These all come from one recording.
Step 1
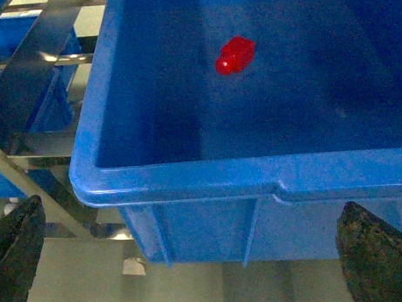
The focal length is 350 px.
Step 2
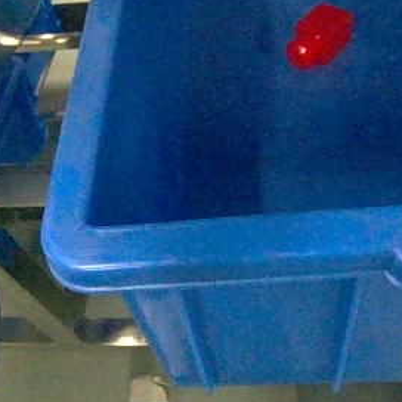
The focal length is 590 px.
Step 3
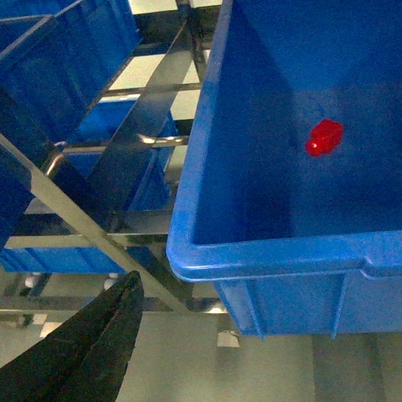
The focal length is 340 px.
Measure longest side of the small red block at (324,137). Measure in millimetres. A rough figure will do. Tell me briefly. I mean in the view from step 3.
About 67 mm, I think.
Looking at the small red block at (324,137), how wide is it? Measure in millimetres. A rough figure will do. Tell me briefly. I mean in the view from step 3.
Around 44 mm across.
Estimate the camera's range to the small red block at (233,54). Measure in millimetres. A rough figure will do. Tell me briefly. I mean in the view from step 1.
Approximately 493 mm.
